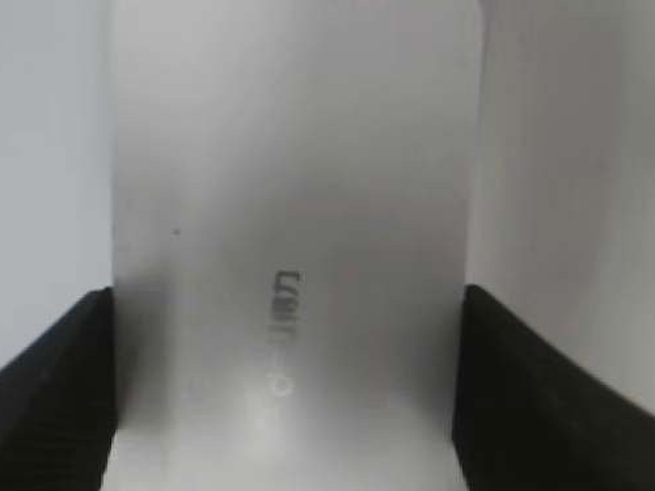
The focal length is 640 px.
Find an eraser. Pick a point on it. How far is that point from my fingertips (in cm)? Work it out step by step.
Where the fingertips would meet: at (282, 331), depth: about 12.1 cm
Eraser: at (294, 235), depth: about 11.3 cm
Forward = object depth - fingertip depth = 11.3 - 12.1 = -0.8 cm
Right of the fingertips: about 0.2 cm
Down from the fingertips: about -1.9 cm
Straight-line distance = sqrt(forward^2 + right^2 + down^2) = sqrt((-0.8)^2 + 0.2^2 + (-1.9)^2) = 2.1 cm
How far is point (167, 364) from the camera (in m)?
0.116
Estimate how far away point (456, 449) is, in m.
0.113
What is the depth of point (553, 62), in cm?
17.4
